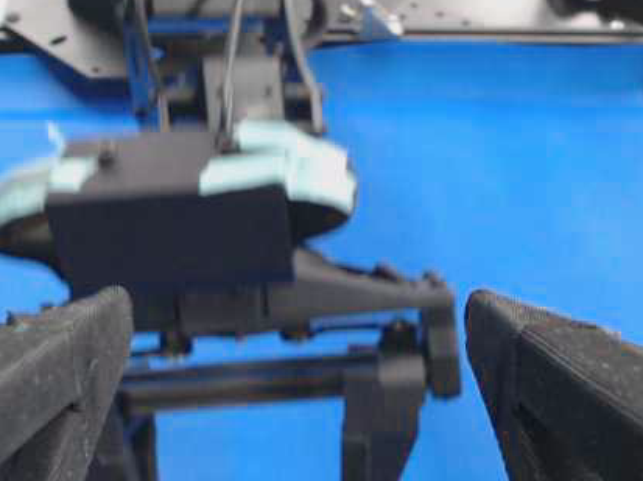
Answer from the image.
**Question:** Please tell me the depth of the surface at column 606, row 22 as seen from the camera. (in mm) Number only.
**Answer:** 713

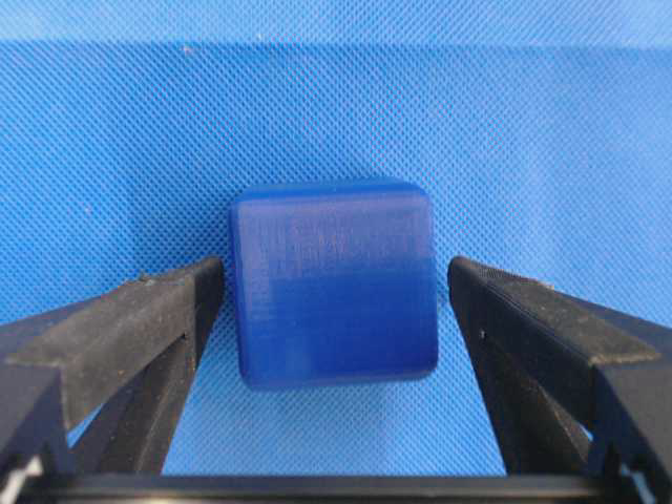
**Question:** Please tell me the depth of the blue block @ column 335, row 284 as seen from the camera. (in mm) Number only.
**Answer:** 137

